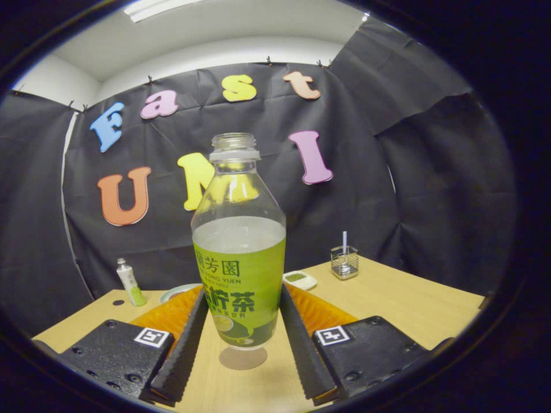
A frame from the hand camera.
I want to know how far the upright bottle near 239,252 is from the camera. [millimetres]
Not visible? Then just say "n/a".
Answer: 93
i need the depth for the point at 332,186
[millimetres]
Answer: 859
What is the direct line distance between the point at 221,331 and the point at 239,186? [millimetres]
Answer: 130
